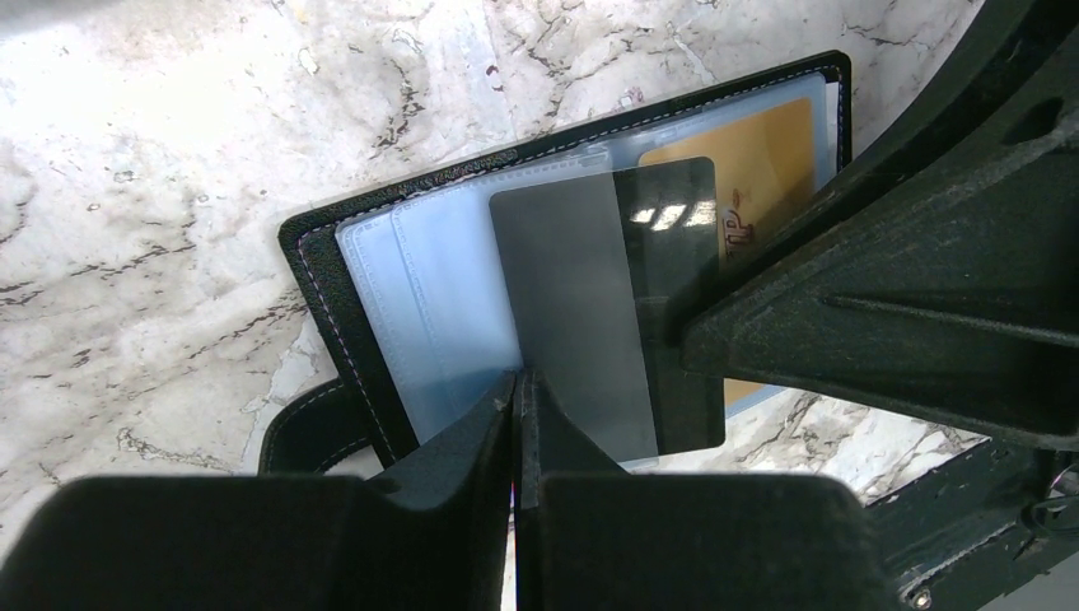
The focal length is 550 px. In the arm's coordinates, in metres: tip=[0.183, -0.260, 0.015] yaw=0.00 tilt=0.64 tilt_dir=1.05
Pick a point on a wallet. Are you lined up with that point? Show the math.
Wallet: pixel (346, 416)
Where the gripper would land if lowered vertically: (509, 370)
Error right in the image ~ -0.044 m
Error up in the image ~ -0.004 m
Image right, in the arm's axes = (cos(yaw), sin(yaw)) = (cos(0.00), sin(0.00)) = (1.000, 0.000)
Image up, in the arm's axes = (-sin(yaw), cos(yaw)) = (0.000, 1.000)
Move = error right * image right + error up * image up = -0.044 * (1.000, 0.000) + (-0.004) * (0.000, 1.000) = (-0.044, -0.004) m
Goal = tip + move = (0.183, -0.260) + (-0.044, -0.004) = (0.139, -0.264) m
Distance to move = sqrt((-0.044)**2 + (-0.004)**2) = 0.044 m
Lined up (within 0.02 m)? 0.044 >= 0.02, so no
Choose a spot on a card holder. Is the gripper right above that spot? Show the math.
Card holder: pixel (308, 229)
Where the gripper would land if lowered vertically: (509, 370)
Error right in the image ~ -0.047 m
Error up in the image ~ 0.043 m
Image right, in the arm's axes = (cos(yaw), sin(yaw)) = (cos(0.00), sin(0.00)) = (1.000, 0.000)
Image up, in the arm's axes = (-sin(yaw), cos(yaw)) = (0.000, 1.000)
Move = error right * image right + error up * image up = -0.047 * (1.000, 0.000) + 0.043 * (0.000, 1.000) = (-0.047, 0.043) m
Goal = tip + move = (0.183, -0.260) + (-0.047, 0.043) = (0.136, -0.217) m
Distance to move = sqrt((-0.047)**2 + 0.043**2) = 0.064 m
Lined up (within 0.02 m)? 0.064 >= 0.02, so no
